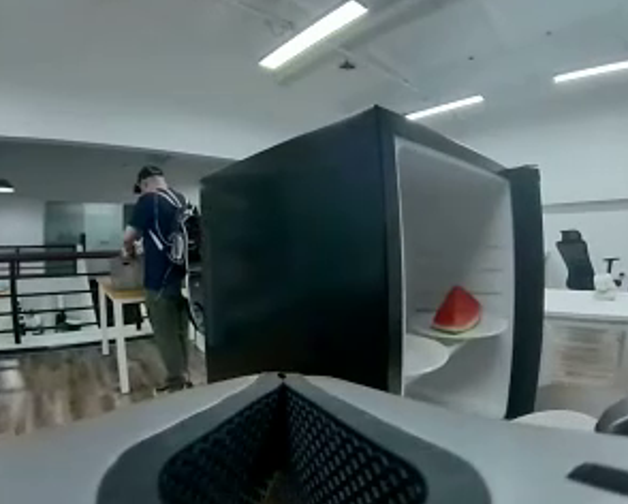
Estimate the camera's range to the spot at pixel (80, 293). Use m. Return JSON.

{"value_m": 3.277}

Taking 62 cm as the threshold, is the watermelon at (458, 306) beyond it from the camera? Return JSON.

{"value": false}

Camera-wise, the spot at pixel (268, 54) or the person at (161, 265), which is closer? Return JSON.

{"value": "person at (161, 265)"}

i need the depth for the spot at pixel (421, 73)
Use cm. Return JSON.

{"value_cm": 404.6}

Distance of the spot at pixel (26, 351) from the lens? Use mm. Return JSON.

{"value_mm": 2466}

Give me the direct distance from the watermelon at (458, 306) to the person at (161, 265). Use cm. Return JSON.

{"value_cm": 184.9}

